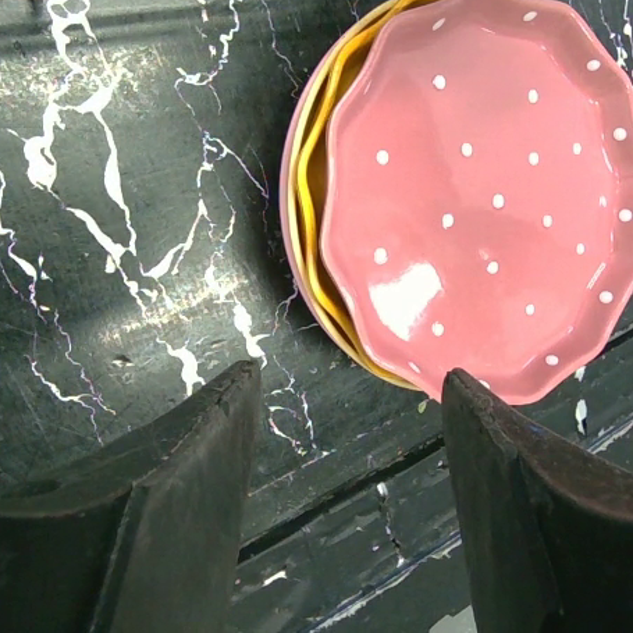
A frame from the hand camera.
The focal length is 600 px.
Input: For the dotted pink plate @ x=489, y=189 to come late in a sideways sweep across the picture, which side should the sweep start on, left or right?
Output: left
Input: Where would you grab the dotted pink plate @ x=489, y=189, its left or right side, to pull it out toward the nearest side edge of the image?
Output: right
